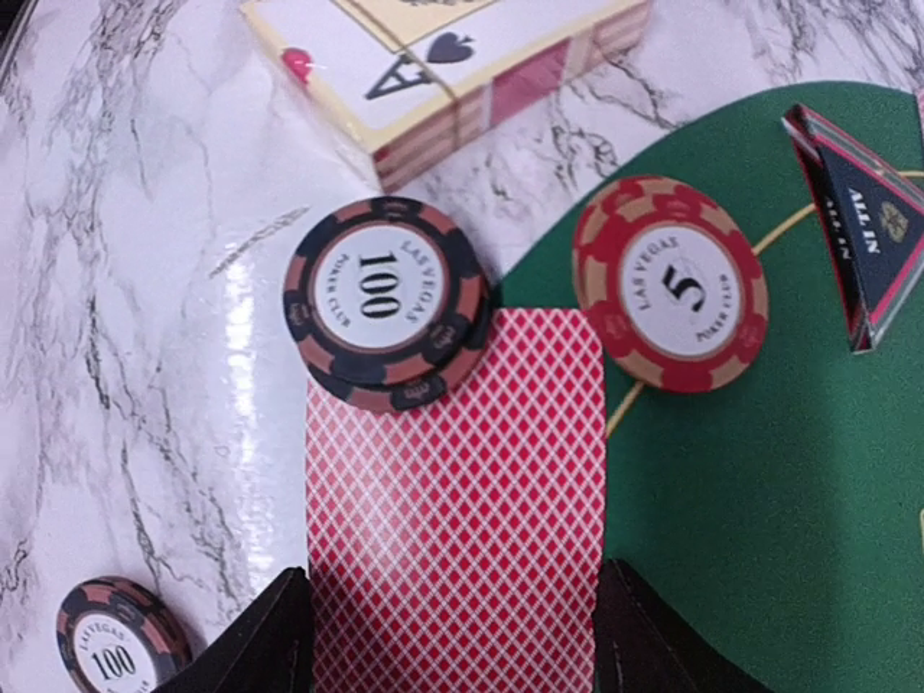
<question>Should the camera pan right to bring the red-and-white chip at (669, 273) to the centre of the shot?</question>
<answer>Yes</answer>
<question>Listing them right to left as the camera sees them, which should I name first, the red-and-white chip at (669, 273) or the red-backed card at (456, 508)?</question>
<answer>The red-and-white chip</answer>
